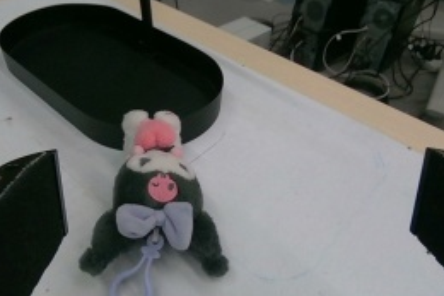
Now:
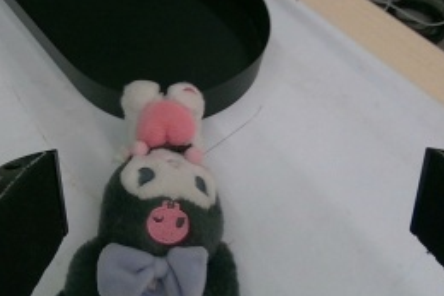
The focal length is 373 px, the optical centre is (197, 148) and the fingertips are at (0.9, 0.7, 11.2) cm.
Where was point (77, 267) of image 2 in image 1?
[100, 227]
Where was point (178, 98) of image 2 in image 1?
[162, 118]
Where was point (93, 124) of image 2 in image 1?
[98, 155]
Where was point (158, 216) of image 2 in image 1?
[155, 182]
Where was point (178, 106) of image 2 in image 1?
[162, 123]
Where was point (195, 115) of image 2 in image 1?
[175, 129]
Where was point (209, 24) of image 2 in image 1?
[179, 85]
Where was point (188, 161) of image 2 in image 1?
[173, 155]
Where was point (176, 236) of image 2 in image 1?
[169, 196]
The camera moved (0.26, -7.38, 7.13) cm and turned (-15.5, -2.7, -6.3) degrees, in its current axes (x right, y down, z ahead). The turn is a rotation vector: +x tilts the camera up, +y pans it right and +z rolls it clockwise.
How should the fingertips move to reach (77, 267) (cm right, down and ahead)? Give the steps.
In image 1: (100, 227)
Lens distortion: small
With the camera's turn undone = (100, 227) rotated by (15.5, 2.7, 6.3) degrees = (118, 115)
Disparity in y = 115 − 267 = -152 px
Pixels from centre = 115 − 148 = -33 px
Depth = (focal length × move down − pixels from centre × move ahead) ÷ disparity = (373 × (-7.38) − (-33) × 7.13) ÷ (-152) = (-2752.74 − (-235.29)) ÷ (-152) = -2517.45 ÷ (-152) = 16.6 cm
Right of the camera = (x − centre x) × depth ÷ focal length = (77 − 197) × 16.6 ÷ 373 = -5.3 cm
Down from the camera = (y − centre y) × depth ÷ focal length = (267 − 148) × 16.6 ÷ 373 = 5.3 cm
From the fingertips = (right, down, depth) − fingertips = (-5.3, 5.3, 16.6) − (0.9, 0.7, 11.2) = (-6.2, 4.6, 5.4) cm
Between the fingers? no
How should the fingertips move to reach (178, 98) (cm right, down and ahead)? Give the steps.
In image 1: (162, 118)
Lens distortion: small
With the camera's turn undone = (162, 118) rotated by (15.5, 2.7, 6.3) degrees = (188, 9)
Disparity in y = 9 − 98 = -89 px
Pixels from centre = 9 − 148 = -139 px
Depth = (focal length × move down − pixels from centre × move ahead) ÷ disparity = (373 × (-7.38) − (-139) × 7.13) ÷ (-89) = (-2752.74 − (-991.07)) ÷ (-89) = -1761.67 ÷ (-89) = 19.8 cm
Right of the camera = (x − centre x) × depth ÷ focal length = (178 − 197) × 19.8 ÷ 373 = -1.0 cm
Down from the camera = (y − centre y) × depth ÷ focal length = (98 − 148) × 19.8 ÷ 373 = -2.7 cm
From the fingertips = (right, down, depth) − fingertips = (-1.0, -2.7, 19.8) − (0.9, 0.7, 11.2) = (-1.9, -3.4, 8.6) cm
Between the fingers? no
